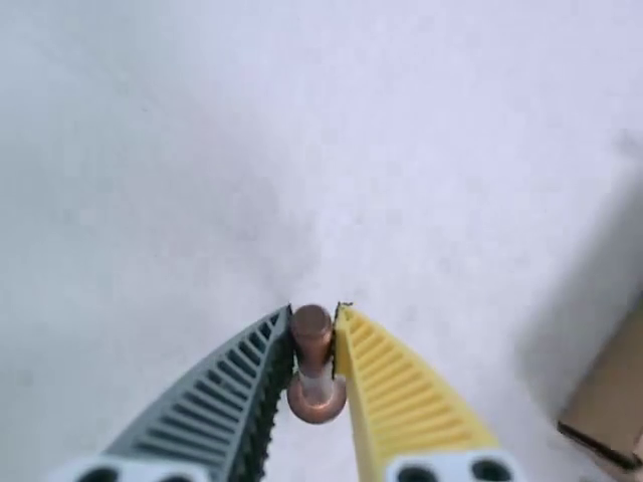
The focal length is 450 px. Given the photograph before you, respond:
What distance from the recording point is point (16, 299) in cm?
16.4

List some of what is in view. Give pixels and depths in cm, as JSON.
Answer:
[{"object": "copper bolt", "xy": [314, 362], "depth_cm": 11.7}]

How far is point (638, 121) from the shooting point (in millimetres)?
201

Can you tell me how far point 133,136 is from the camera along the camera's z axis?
0.176 m

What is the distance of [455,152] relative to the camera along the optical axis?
0.625ft

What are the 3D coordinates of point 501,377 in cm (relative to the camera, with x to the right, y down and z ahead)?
(7.2, 5.4, 18.1)

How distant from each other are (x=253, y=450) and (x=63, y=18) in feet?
0.594

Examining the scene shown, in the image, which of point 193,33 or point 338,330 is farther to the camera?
point 193,33

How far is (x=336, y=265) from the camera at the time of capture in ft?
0.588

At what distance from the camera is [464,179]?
18.9cm

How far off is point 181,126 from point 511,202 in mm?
138

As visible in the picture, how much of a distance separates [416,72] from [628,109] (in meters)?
0.097

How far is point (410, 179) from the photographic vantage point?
18.7cm

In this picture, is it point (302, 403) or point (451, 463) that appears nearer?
point (451, 463)

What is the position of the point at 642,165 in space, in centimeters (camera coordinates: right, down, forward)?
(14.0, -3.4, 19.8)

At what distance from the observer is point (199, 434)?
0.083m

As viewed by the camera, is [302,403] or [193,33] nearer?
[302,403]

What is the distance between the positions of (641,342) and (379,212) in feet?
0.362
